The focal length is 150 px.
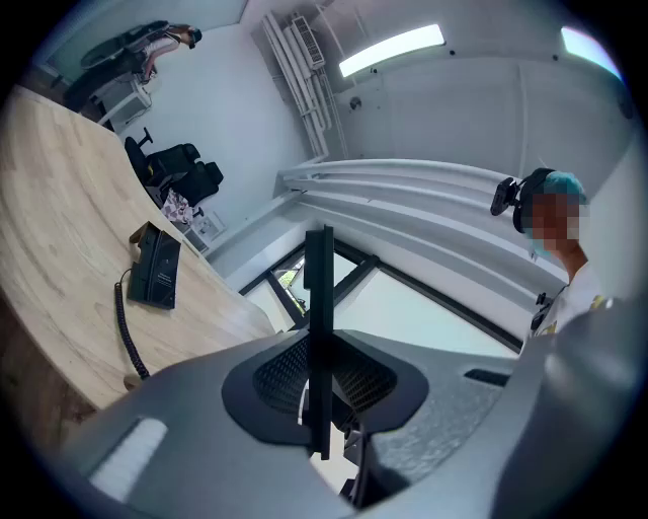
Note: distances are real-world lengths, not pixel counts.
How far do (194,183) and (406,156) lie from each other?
303.4 centimetres

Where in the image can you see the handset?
(156,268)

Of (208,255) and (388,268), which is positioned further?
(208,255)

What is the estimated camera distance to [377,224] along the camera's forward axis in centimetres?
140.9

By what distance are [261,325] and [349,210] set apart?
1.457 metres

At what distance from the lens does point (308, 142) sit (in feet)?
8.379

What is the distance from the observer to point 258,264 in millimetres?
1768

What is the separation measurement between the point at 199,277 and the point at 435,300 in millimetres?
1532

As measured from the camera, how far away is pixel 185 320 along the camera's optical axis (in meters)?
0.314

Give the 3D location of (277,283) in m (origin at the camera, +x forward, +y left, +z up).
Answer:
(1.681, 0.508, -0.298)

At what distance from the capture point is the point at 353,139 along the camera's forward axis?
226.9cm

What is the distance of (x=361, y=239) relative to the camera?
1.463 metres

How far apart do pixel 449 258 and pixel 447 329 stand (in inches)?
20.55

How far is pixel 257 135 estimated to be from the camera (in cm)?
200.2

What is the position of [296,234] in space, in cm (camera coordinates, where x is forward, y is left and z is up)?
(191.4, 33.9, 28.4)

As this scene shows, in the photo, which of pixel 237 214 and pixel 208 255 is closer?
pixel 208 255

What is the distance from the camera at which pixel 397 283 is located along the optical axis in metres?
1.272
